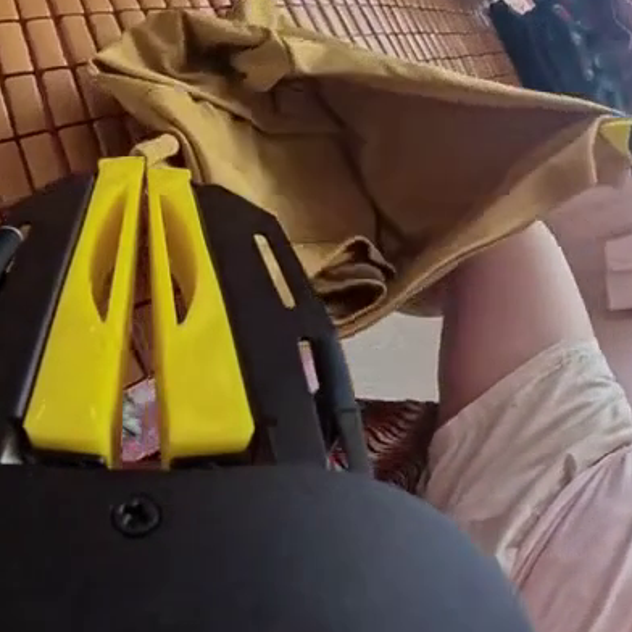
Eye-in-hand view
> Determine whether the spot at (460,500) is positioned farther from the camera than the spot at (60,381). Write 1 for yes and 0 for no.
1
> How far into the scene is the spot at (473,495), counting from the camera in mm? No need to be exact. Leave out the unit.
392
> How far is it from the spot at (270,311) over to the spot at (152,36) in mm? No need to be exact. Leave out the unit.
213
> What is the distance between the camera and the spot at (29,403) in mm? No need to be exact. Leave out the unit.
61
